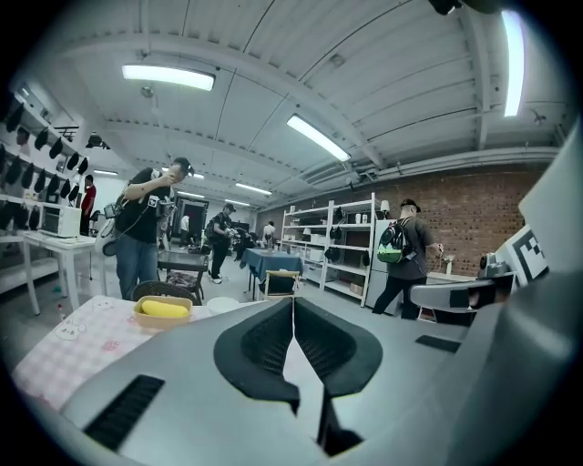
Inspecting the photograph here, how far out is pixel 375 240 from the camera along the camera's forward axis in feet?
7.389

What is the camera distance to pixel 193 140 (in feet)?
7.384

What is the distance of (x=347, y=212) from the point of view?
3.150 m

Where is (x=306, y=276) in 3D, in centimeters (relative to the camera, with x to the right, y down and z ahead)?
(37.2, 114.3, 332.7)

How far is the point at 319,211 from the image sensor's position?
3550mm

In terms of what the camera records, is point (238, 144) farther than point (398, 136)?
Yes

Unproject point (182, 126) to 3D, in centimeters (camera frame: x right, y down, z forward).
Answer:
(-219.9, -209.8, 194.3)

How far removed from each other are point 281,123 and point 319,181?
1916mm

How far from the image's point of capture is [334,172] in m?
3.159

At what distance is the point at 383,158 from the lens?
8.263ft

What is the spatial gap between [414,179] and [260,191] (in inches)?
172.98

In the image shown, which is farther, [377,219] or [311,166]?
[311,166]

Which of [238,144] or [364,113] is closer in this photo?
[364,113]

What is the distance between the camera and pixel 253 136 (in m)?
2.429

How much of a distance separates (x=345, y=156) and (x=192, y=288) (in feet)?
9.917

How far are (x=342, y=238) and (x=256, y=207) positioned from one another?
3.919m

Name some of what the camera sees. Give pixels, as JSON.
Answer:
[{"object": "brick wall", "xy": [465, 219]}, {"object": "green backpack", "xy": [393, 253]}]

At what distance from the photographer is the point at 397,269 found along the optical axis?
1300mm
